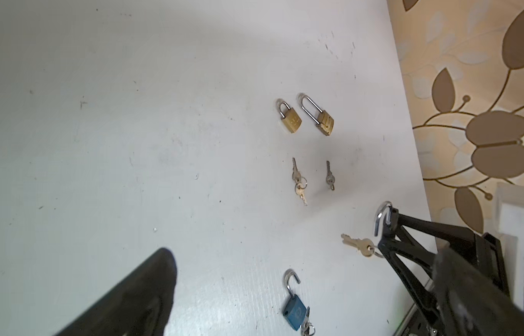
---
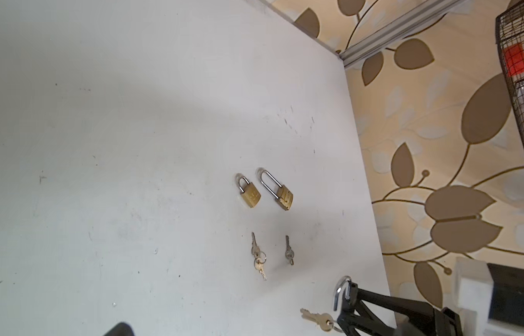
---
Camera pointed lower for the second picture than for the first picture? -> no
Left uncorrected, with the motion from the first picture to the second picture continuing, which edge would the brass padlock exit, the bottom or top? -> bottom
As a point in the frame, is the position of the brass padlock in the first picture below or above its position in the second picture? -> above
